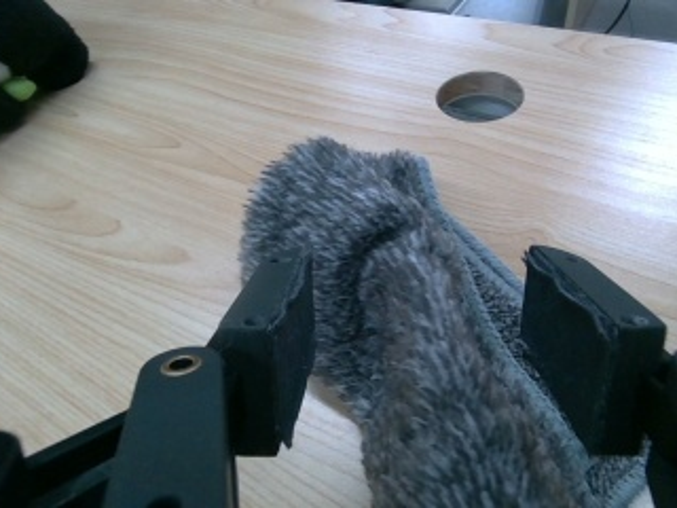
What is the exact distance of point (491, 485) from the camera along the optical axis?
0.07 m

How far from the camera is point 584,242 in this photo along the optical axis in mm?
186

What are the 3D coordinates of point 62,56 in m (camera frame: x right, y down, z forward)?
(-0.196, -0.141, 0.346)

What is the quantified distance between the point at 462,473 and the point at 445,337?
0.02 metres

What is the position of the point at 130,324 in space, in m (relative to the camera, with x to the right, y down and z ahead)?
(-0.090, 0.031, 0.210)

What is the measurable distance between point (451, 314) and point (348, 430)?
0.09 meters

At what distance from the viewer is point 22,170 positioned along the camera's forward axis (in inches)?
11.91

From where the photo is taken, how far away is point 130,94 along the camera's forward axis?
0.34 metres

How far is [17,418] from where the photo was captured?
0.632ft

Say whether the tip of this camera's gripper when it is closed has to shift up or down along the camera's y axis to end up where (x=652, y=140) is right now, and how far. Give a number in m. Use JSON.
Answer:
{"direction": "up", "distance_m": 0.063}

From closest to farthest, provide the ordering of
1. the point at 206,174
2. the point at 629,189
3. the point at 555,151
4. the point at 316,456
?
1. the point at 316,456
2. the point at 629,189
3. the point at 555,151
4. the point at 206,174

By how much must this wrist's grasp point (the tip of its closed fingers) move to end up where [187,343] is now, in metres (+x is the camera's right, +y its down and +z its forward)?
(-0.082, 0.031, 0.087)

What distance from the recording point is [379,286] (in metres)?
0.11

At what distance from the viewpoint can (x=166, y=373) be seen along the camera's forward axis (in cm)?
6.7

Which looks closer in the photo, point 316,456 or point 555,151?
point 316,456

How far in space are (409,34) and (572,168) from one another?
165mm

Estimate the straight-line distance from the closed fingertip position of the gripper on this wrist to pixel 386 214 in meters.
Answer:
0.02

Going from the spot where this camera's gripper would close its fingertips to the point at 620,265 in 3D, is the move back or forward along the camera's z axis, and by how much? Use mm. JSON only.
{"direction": "forward", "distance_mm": 65}

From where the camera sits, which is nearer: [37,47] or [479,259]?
[479,259]

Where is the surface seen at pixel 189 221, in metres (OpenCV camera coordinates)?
(-0.075, -0.017, 0.243)

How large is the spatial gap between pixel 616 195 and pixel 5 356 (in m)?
0.28

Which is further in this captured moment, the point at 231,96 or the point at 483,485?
the point at 231,96

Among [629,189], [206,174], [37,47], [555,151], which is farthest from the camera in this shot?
[37,47]

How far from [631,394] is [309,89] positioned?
0.27 metres

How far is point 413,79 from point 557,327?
9.38 inches

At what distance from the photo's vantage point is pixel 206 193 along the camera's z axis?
254mm

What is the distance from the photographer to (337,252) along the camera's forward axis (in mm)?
126
